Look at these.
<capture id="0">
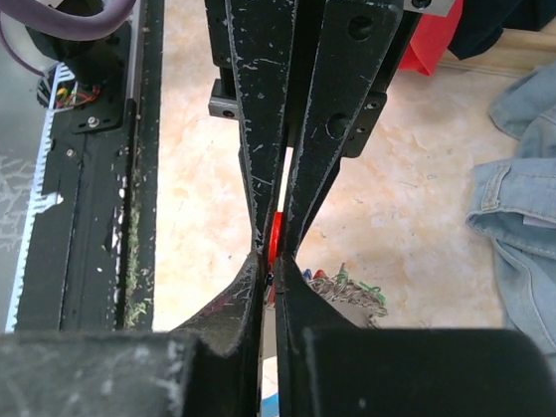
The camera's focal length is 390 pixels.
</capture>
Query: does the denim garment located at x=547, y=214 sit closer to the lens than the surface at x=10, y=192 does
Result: yes
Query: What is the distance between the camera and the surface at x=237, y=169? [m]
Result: 0.459 m
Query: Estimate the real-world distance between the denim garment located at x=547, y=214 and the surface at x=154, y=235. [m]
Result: 0.388 m
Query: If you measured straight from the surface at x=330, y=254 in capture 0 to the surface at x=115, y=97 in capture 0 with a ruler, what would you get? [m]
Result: 0.362 m
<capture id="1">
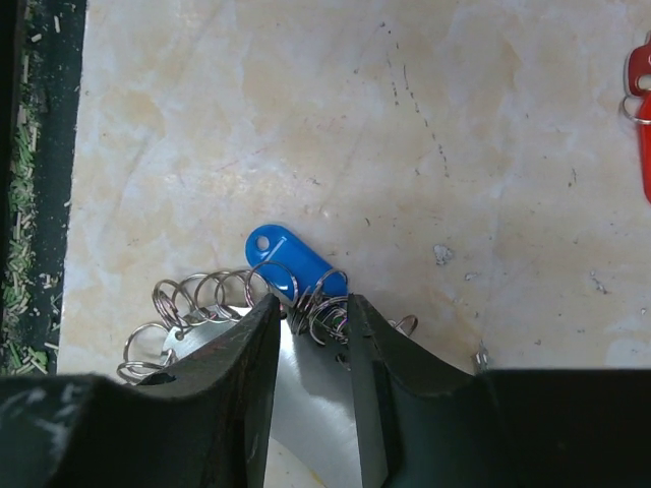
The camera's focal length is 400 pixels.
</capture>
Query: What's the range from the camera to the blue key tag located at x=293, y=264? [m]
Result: 0.166 m
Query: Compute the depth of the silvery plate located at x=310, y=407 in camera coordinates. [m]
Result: 0.174 m
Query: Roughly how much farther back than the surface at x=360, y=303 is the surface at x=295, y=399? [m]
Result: 0.045 m
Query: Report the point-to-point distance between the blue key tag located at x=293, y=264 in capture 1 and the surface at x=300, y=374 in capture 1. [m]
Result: 0.048 m
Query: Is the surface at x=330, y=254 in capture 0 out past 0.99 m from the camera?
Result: no
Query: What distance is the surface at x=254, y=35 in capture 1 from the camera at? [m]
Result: 0.165 m
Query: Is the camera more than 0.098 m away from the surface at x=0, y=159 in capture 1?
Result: yes
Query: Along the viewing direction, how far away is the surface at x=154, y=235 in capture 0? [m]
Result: 0.453 m
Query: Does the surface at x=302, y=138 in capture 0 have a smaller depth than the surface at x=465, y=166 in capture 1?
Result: yes
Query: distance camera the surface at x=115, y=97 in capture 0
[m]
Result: 0.529 m
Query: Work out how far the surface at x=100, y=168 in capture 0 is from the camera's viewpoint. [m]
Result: 0.491 m
